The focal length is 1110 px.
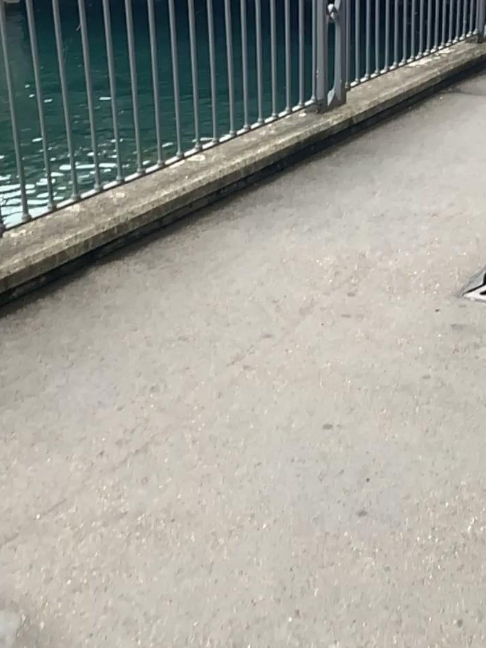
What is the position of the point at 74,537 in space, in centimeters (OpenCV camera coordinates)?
(-35, 44, 235)

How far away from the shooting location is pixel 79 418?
285cm

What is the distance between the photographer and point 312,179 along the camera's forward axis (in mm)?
4838

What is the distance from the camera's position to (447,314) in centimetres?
341

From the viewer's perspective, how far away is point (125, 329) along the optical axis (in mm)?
3371

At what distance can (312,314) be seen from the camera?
3434 mm

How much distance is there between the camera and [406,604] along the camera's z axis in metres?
2.09

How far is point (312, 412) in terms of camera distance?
283cm

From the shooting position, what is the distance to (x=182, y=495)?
2.48 meters

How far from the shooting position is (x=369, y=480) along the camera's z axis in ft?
8.25
